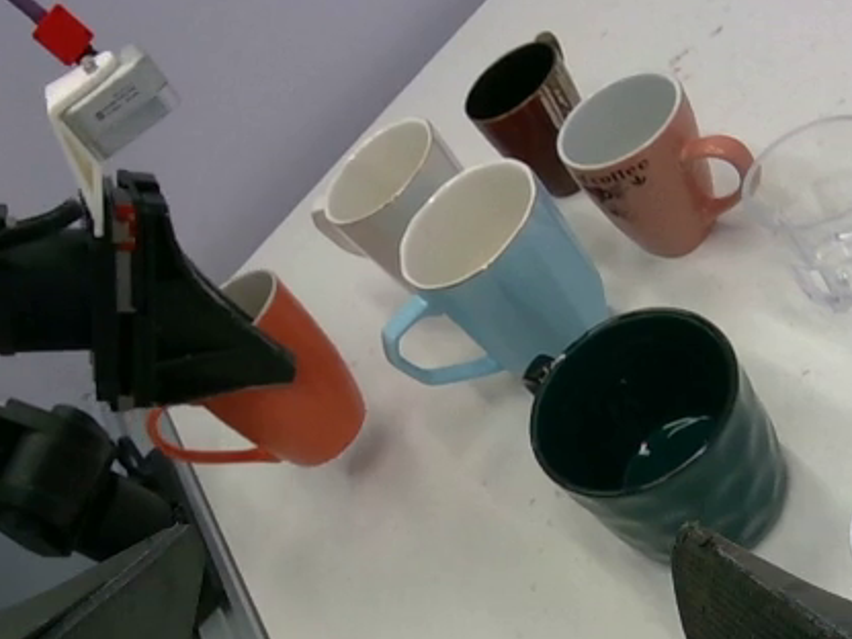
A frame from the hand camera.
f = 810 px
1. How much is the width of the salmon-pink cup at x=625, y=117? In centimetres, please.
6.2 cm
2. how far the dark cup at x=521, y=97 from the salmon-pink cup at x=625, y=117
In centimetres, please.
10.3 cm
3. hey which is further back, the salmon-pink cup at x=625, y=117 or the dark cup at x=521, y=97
the dark cup
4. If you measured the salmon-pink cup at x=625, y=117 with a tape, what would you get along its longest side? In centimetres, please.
9.4 cm
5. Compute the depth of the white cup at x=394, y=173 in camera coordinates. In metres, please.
0.496 m
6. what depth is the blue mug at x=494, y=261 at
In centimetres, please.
37.4 cm
